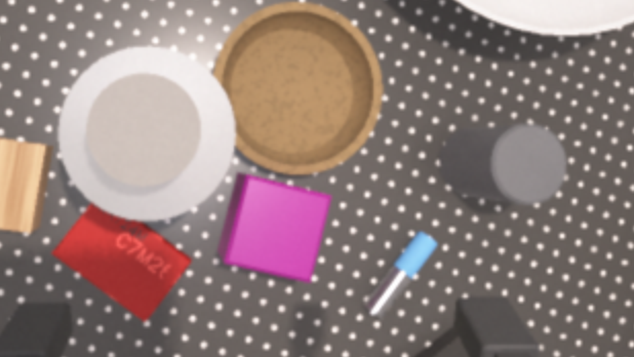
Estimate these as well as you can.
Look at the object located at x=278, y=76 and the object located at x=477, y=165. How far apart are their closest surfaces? 40 mm
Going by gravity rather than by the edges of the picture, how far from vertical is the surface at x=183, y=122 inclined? 90 deg
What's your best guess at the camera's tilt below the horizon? 76 deg
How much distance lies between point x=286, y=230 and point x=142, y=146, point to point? 109 mm
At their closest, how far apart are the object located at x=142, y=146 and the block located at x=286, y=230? 13 mm
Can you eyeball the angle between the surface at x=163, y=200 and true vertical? 32 deg
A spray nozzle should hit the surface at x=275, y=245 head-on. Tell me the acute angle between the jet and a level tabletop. 90 deg
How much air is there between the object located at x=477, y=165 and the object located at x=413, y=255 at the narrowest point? 26 mm
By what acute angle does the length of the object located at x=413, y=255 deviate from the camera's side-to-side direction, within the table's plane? 51 deg
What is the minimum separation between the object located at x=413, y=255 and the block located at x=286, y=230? 37 mm
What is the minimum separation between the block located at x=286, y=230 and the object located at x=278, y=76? 4 mm
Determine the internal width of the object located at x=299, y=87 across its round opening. 69 mm
